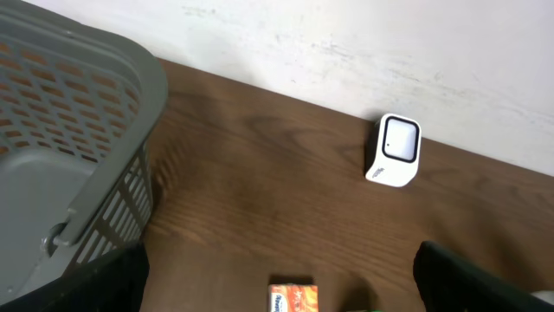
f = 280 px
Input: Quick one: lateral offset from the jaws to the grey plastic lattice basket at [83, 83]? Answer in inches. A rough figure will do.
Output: Left 8 in
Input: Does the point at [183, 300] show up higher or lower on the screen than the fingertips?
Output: Lower
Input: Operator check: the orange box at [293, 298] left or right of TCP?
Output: Right
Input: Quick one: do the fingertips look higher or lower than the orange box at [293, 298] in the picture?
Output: Higher
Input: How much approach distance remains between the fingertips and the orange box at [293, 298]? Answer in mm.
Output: 202 mm
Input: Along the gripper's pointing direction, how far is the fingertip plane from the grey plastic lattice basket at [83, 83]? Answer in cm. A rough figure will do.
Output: 22 cm
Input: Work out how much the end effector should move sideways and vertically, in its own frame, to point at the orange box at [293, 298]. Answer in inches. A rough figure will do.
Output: Right 1 in / down 11 in
